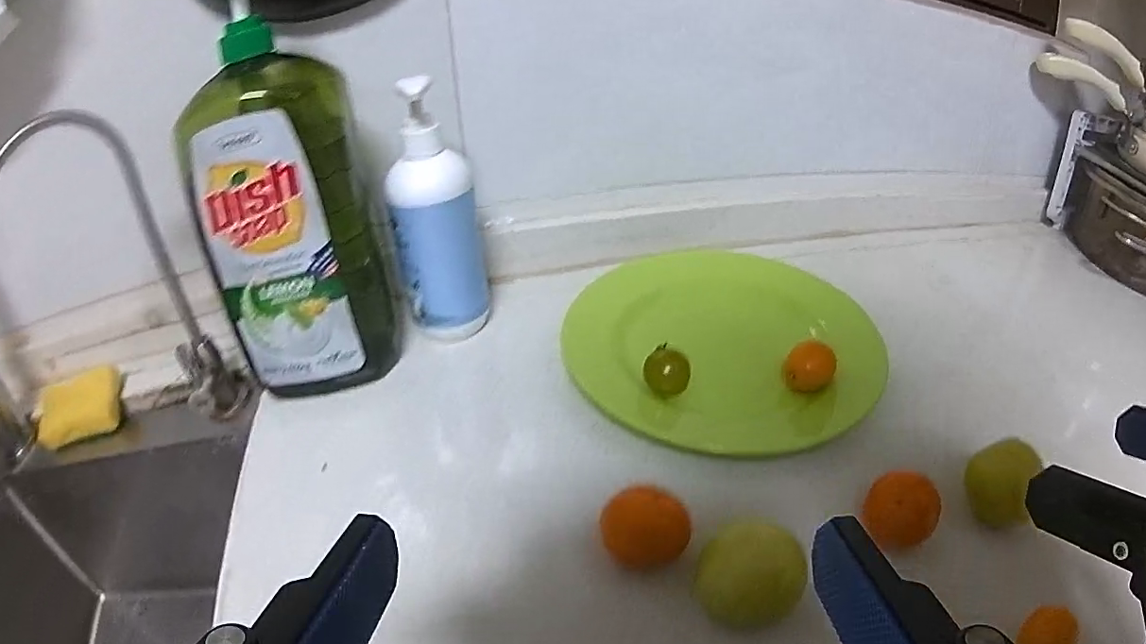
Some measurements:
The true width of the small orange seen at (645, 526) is 0.041 m.
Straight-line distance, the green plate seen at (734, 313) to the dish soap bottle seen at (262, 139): 0.337 m.
